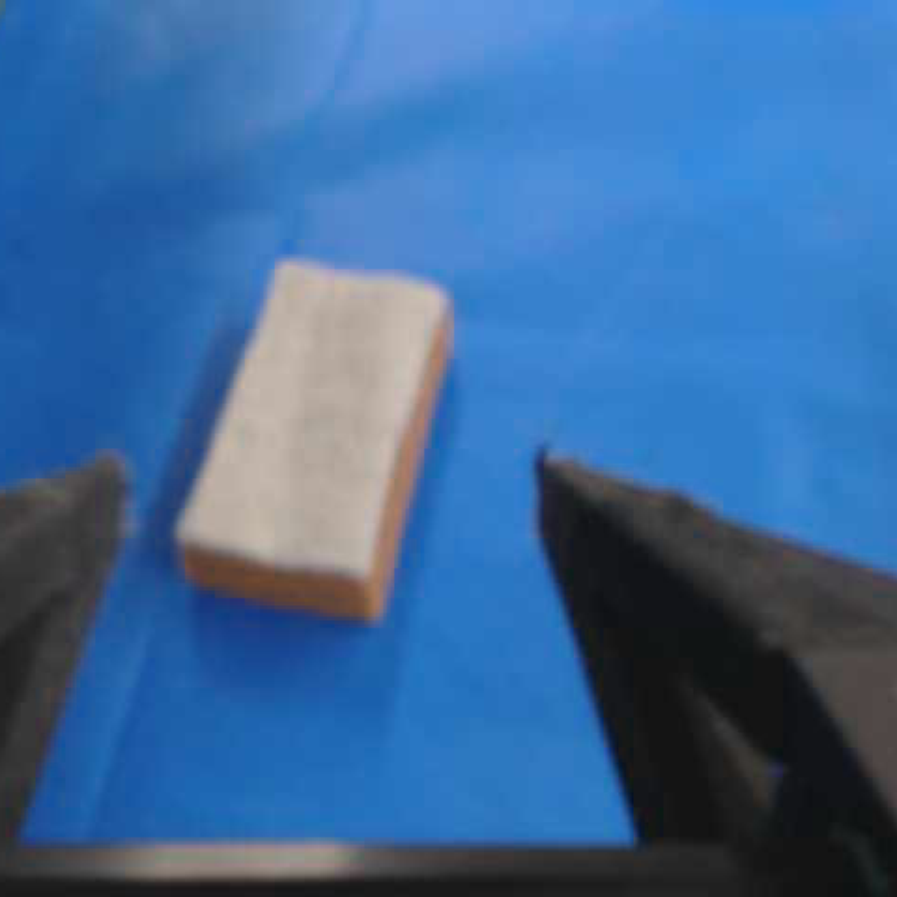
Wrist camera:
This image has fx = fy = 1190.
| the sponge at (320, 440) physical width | 63 millimeters. |
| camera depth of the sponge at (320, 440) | 337 millimeters. |
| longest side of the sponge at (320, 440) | 108 millimeters. |
